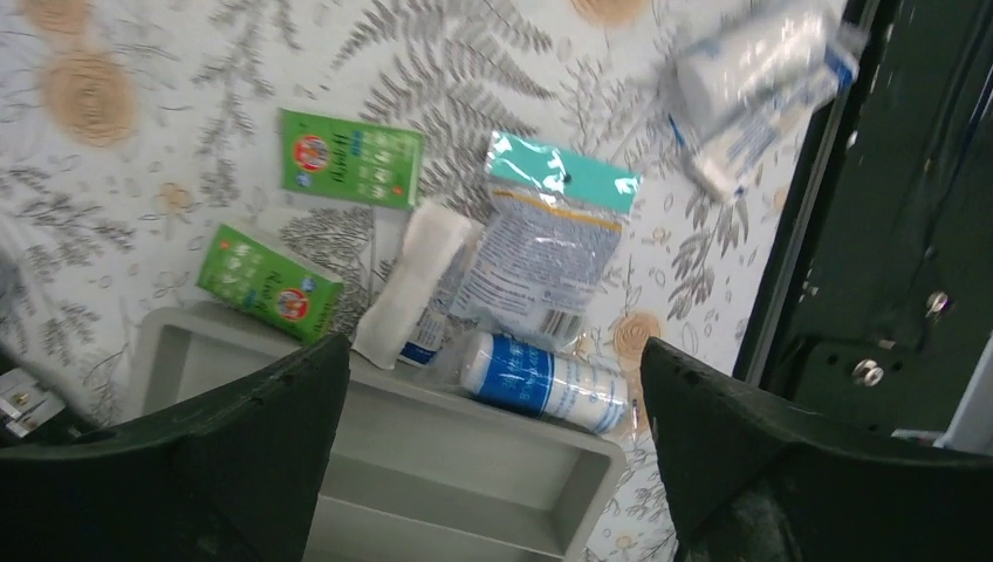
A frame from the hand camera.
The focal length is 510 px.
The scene depth at the green box located at x=349, y=160 is 0.219 m.
The left/right displacement of the green box located at x=349, y=160 relative to the tool tip is 0.063 m left.
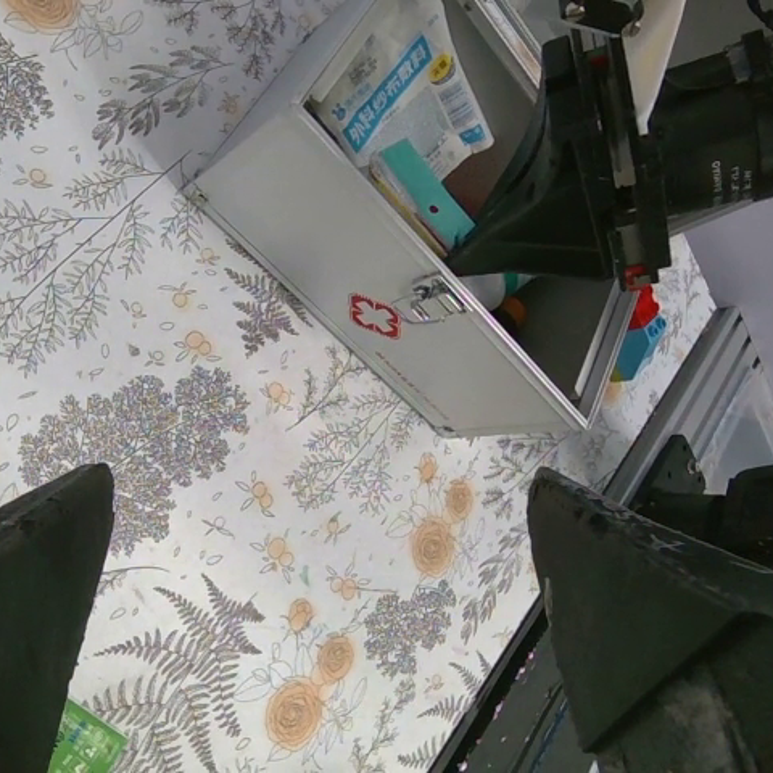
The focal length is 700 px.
The scene depth at the green box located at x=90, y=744 is 0.327 m.
The left/right displacement of the green box relative to the tool tip is 0.109 m left.
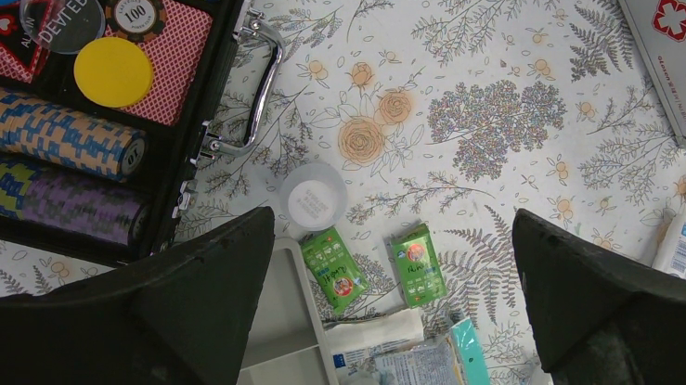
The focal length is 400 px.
The scene depth at the green box located at x=419, y=273 is 0.333 m.
The left/right displacement of the green box located at x=419, y=273 relative to the tool tip is 0.022 m right.
